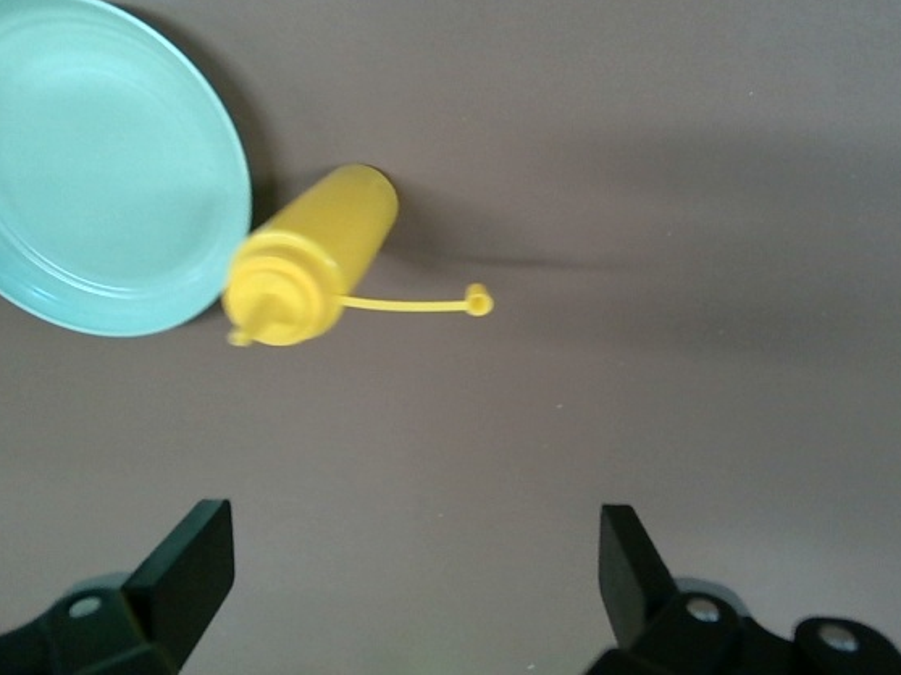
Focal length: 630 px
Input: What's the depth of the mint green plate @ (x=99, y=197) in this frame? Answer in a sentence.
Output: Along the camera's viewing axis, the mint green plate is 0.378 meters out.
Input: State the lateral offset of the mint green plate with respect to the gripper tips. Answer in a sentence.
Output: Compared with the fingertips, the mint green plate sits off to the side by 0.210 meters to the left.
Input: What's the spacing between the jaw tips and the yellow squeeze bottle? Answer in a sentence.
Output: From the end effector fingertips to the yellow squeeze bottle it is 0.110 meters.
Input: vertical offset, wrist-cam image, gripper line to the mint green plate
Answer in a sentence.
Output: Aligning the fingers with the mint green plate, as seen in the wrist camera, takes a vertical move of 0.091 meters up.
